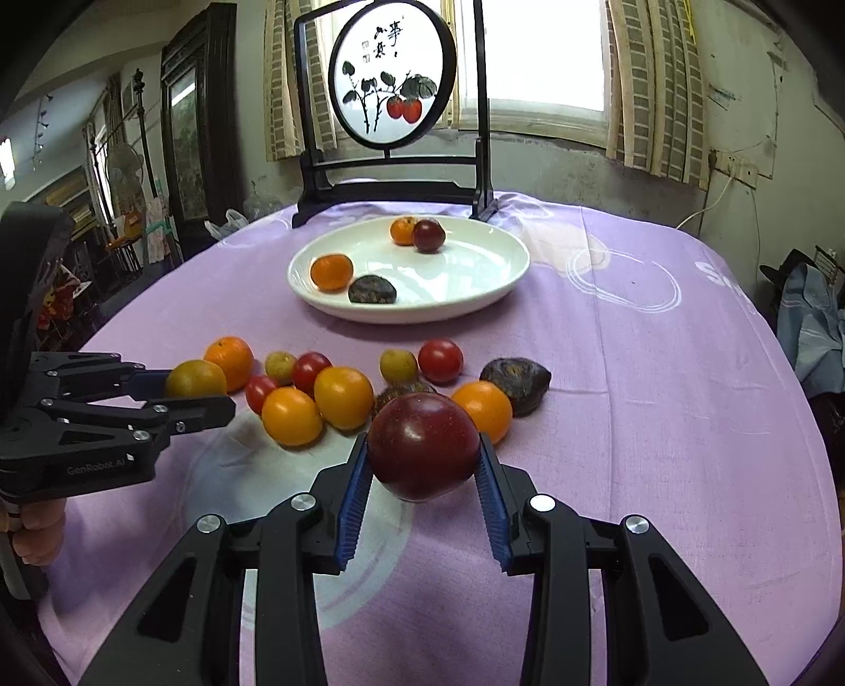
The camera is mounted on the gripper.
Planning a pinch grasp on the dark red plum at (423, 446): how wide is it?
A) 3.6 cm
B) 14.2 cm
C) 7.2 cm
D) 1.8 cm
A
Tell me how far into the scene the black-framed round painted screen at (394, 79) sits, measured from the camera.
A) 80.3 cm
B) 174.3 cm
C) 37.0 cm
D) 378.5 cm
C
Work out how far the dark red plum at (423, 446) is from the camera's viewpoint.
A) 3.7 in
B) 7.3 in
A
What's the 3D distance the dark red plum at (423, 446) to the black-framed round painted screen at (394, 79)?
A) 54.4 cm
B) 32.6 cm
A
